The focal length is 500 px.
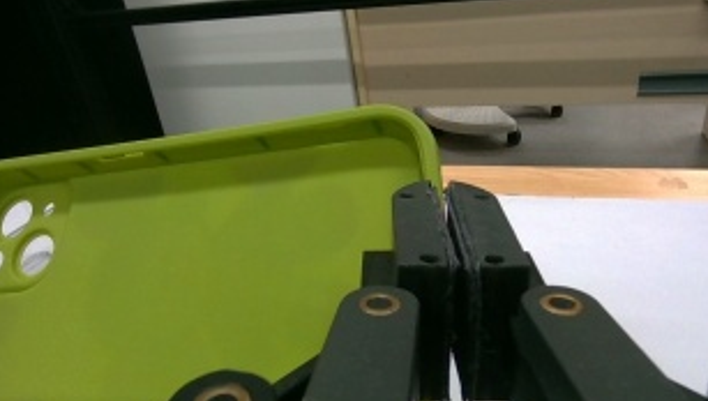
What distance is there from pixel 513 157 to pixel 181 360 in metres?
1.836

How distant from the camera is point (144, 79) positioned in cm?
143.8

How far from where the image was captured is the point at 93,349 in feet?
0.404

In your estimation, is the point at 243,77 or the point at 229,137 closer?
the point at 229,137

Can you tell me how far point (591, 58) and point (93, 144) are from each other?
1.413 metres

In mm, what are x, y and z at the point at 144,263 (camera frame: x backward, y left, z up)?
(-132, 53, -16)

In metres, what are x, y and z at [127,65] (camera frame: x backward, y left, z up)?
(-1.426, 0.618, 0.373)

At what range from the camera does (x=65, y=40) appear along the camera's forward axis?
1.367 m

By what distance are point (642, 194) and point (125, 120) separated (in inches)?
57.27

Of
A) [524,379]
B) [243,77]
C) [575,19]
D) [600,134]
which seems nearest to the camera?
[524,379]

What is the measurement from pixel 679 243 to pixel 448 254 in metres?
0.342

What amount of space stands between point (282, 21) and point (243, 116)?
1.174ft

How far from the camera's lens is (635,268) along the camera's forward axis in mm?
324

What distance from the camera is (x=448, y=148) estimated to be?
1973mm

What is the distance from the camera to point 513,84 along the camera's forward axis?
1405 mm

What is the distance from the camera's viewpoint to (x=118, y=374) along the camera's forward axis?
0.115 metres

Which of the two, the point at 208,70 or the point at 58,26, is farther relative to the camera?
the point at 208,70

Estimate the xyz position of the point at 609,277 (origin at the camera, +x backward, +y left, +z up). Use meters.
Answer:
(-0.322, -0.171, -0.052)

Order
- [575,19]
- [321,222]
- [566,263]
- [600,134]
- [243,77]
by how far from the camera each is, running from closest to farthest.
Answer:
[321,222]
[566,263]
[575,19]
[243,77]
[600,134]

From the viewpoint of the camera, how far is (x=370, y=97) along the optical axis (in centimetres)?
156.3

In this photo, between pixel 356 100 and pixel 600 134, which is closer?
pixel 356 100

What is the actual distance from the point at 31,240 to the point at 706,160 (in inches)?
75.06

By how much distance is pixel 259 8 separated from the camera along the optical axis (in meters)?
1.179
